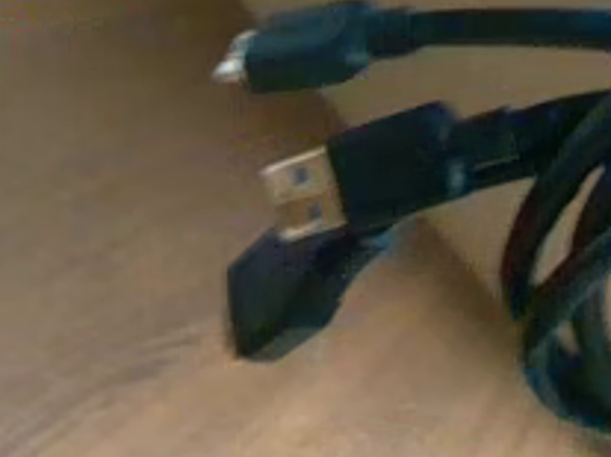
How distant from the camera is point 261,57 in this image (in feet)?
0.469

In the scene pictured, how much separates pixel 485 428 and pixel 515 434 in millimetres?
37

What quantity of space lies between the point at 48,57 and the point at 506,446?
50.2 centimetres

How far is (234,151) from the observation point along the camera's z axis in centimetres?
83.6

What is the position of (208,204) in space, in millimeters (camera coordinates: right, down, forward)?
(-78, -19, 771)

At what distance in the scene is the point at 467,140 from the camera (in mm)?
139

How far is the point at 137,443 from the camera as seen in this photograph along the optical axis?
23.35 inches

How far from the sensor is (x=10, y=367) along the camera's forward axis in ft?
1.867

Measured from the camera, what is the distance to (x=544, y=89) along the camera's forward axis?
897 millimetres

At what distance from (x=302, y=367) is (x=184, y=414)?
0.412 ft

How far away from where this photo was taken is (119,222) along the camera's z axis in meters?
0.696

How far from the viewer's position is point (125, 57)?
81.4 cm

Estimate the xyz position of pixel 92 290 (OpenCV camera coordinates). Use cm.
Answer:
(-14.1, 4.1, 64.2)

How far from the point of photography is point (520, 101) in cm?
91.2

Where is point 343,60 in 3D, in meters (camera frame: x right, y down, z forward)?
(0.006, -0.025, 0.139)
